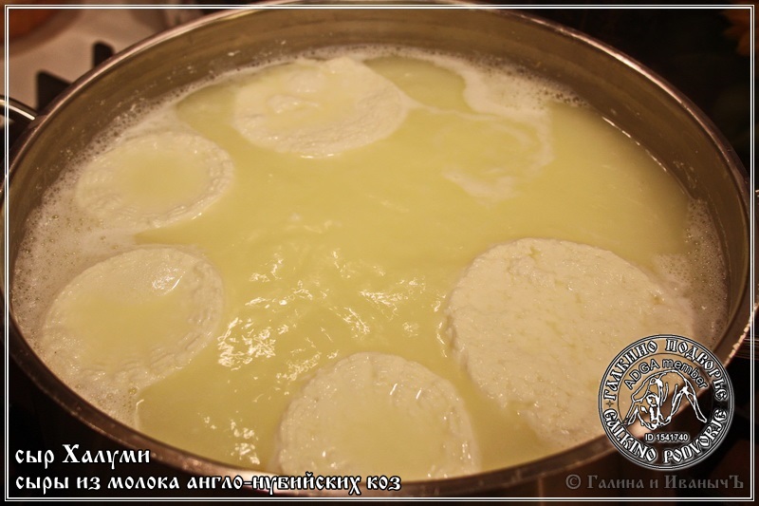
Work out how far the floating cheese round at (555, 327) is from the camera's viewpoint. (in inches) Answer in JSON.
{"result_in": 15.0}
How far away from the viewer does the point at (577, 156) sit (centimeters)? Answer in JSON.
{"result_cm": 47.9}
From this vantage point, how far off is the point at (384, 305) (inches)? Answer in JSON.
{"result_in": 15.8}
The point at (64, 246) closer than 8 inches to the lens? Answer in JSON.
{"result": false}
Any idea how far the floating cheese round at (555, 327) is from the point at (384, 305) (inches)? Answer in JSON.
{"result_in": 3.3}
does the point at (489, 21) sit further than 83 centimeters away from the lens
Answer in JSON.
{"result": false}
